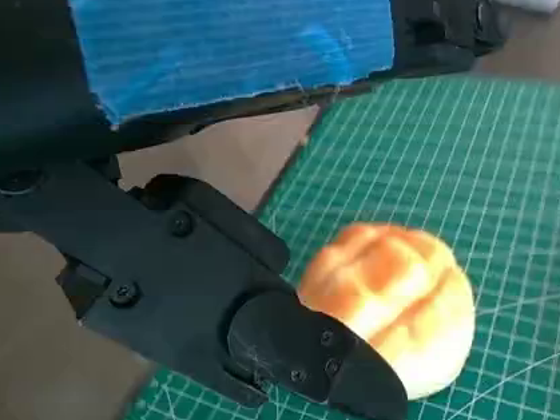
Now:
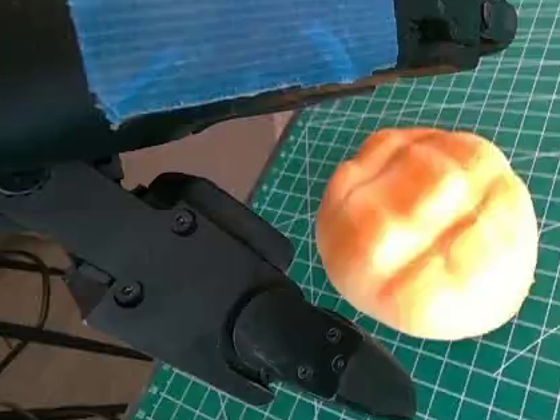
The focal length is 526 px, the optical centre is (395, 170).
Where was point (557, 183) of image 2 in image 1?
[486, 279]
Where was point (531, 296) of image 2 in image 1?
[466, 367]
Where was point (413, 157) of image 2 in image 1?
[386, 246]
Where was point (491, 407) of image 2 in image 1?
out of view
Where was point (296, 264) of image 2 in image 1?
hidden
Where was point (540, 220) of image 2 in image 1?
[475, 306]
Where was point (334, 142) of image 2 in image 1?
[299, 231]
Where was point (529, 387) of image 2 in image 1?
out of view
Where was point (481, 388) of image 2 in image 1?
out of view
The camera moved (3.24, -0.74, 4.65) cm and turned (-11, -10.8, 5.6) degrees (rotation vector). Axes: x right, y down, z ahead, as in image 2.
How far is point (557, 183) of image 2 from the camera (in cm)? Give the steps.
Match in image 1: (486, 279)
Lens distortion: small
Corrected for the turn = (486, 279) rotated by (11, 10.8, -5.6) degrees = (596, 165)
Parallax in x = 596 − 557 = 39 px
Pixels from centre = 596 − 395 = 201 px
Depth = (focal length × move right − pixels from centre × move ahead) ÷ parallax = (526 × 3.24 − 201 × 4.65) ÷ 39 = (1704.24 − 934.65) ÷ 39 = 769.59 ÷ 39 = 19.7 cm
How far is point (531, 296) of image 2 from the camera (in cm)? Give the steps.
Match in image 1: (466, 367)
Lens distortion: small
Corrected for the turn = (466, 367) rotated by (11, 10.8, -5.6) degrees = (579, 252)
Parallax in x = 579 − 531 = 48 px
Pixels from centre = 579 − 395 = 184 px
Depth = (focal length × move right − pixels from centre × move ahead) ÷ parallax = (526 × 3.24 − 184 × 4.65) ÷ 48 = (1704.24 − 855.6) ÷ 48 = 848.64 ÷ 48 = 17.7 cm
